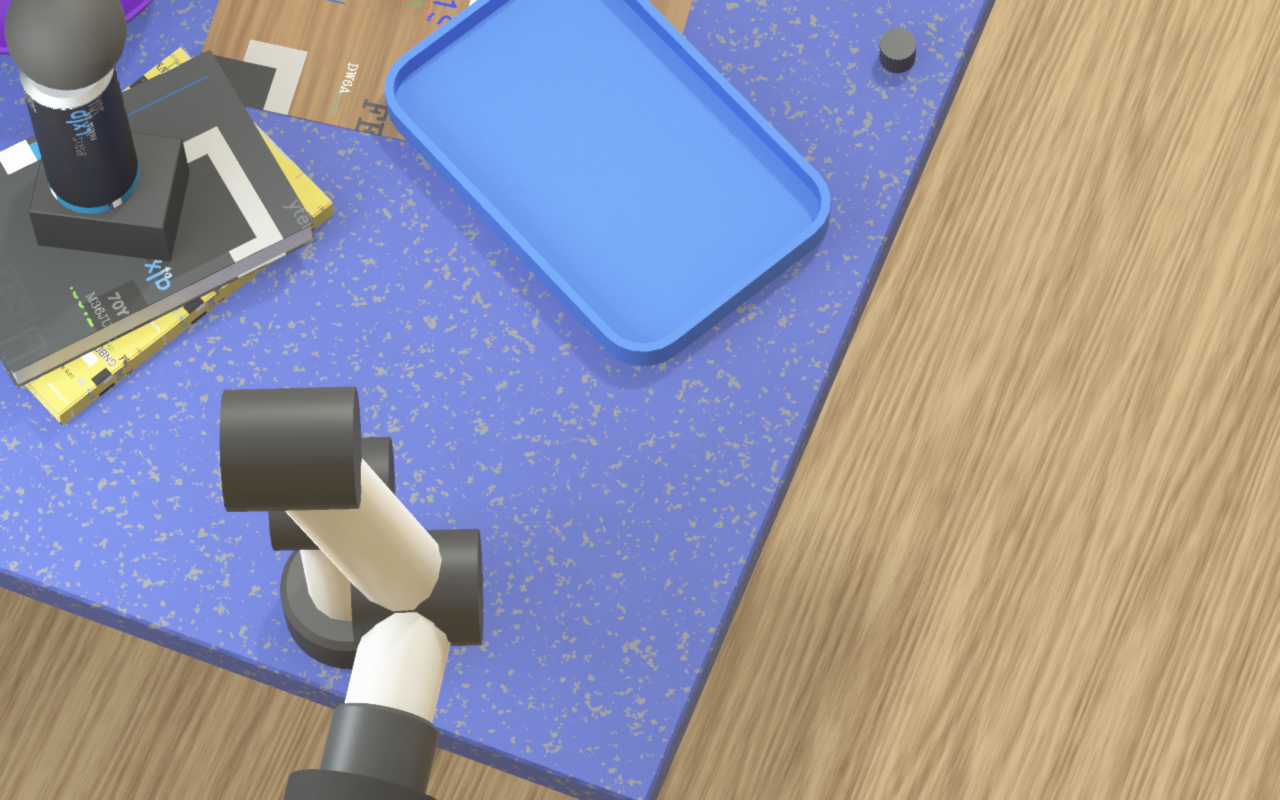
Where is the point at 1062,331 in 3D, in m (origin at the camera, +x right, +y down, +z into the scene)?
(0.320, -0.052, 3.890)

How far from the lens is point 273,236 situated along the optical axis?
117.95 inches

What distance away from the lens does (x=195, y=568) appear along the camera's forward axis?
2947 mm

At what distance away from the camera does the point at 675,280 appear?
118.68 inches

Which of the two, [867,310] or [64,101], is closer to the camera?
[64,101]

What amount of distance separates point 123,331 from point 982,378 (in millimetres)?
1044

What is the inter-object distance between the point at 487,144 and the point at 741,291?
185mm

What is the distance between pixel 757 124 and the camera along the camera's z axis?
304.2cm

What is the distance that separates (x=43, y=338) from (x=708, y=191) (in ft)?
1.316

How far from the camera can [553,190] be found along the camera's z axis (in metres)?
3.042

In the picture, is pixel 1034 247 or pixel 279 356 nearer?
pixel 279 356

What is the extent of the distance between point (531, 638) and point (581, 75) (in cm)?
36.4

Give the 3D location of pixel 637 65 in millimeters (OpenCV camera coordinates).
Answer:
(-2, -200, 3077)

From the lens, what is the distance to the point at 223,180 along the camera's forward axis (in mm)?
3013

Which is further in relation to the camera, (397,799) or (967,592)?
(967,592)

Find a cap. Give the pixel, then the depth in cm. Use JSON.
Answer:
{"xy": [897, 50], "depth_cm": 306.3}

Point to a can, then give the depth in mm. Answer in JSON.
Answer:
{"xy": [84, 143], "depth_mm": 2876}

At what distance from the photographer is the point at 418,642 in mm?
2631

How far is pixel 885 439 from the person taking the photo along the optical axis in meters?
3.854
